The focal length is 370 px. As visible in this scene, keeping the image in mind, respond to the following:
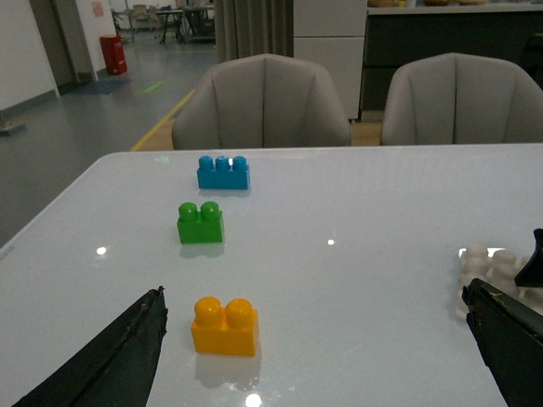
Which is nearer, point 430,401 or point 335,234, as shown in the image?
point 430,401

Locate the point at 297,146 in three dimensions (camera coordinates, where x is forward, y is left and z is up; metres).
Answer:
(1.049, -0.072, 0.161)

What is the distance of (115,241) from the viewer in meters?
0.58

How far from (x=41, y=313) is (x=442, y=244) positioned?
0.54 metres

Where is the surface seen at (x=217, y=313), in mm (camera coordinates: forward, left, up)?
(369, 54, -110)

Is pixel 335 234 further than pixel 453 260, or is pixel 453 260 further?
pixel 335 234

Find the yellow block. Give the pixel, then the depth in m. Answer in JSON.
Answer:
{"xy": [223, 326], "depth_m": 0.368}

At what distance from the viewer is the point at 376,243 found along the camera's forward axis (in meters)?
0.55

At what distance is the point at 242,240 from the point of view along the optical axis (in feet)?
1.86

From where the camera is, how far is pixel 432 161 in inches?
31.93

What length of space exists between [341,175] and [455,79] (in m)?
0.53

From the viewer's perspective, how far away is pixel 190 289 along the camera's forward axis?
0.47 m

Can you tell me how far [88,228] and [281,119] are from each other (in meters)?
0.60

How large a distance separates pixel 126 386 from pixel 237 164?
2.047ft

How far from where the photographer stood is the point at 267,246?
0.55 m

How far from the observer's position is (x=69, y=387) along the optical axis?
0.217 ft

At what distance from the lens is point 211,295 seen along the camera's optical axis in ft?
1.52

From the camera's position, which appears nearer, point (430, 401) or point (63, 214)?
point (430, 401)
